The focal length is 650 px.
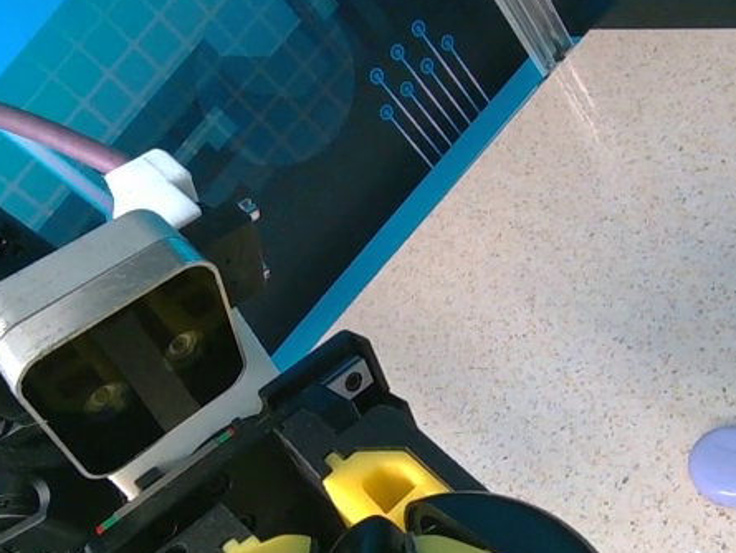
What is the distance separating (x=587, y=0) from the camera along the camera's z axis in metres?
0.760

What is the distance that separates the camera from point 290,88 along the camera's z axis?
72.9cm

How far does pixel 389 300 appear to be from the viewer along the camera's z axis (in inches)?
28.09

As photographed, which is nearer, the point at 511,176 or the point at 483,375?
the point at 483,375

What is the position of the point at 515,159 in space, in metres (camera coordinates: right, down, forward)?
(0.161, -0.126, 0.724)

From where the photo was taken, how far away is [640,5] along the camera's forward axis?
703mm

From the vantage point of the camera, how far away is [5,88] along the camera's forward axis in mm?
606

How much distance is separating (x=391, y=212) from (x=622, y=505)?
0.496m

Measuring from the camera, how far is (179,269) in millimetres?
118

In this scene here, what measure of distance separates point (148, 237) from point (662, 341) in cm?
43.6

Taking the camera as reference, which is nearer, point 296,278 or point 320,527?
point 320,527

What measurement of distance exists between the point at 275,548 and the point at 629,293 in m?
0.489

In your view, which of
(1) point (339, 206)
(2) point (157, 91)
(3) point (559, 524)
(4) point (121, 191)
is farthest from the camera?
(1) point (339, 206)

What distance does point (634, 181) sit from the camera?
59.0 centimetres

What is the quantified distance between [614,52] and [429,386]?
0.427 m

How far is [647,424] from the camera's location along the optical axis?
17.32 inches

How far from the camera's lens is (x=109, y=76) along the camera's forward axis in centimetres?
64.4

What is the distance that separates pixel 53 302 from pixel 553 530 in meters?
0.096

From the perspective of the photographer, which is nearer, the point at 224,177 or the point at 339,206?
the point at 224,177

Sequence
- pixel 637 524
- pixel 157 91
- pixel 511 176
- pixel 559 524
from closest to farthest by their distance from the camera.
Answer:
pixel 559 524
pixel 637 524
pixel 157 91
pixel 511 176

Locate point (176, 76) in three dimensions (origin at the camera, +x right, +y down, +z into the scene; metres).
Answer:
(-0.196, -0.202, 0.672)

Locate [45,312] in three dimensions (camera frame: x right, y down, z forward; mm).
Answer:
(-57, 6, 112)

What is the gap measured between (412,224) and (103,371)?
2.217 feet
